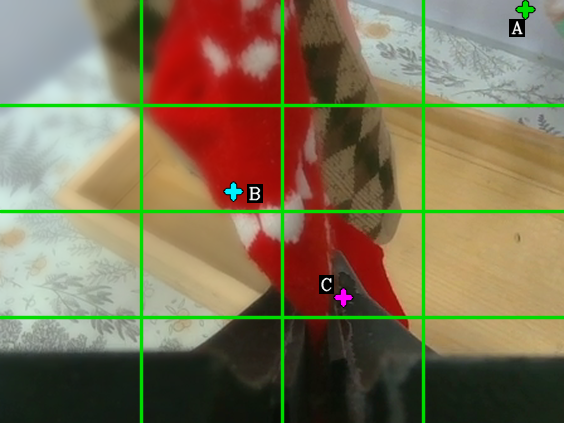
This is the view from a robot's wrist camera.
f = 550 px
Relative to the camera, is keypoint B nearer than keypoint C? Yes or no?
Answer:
Yes.
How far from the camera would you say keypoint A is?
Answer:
About 20.3 in.
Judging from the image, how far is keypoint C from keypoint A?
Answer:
About 20.4 in.
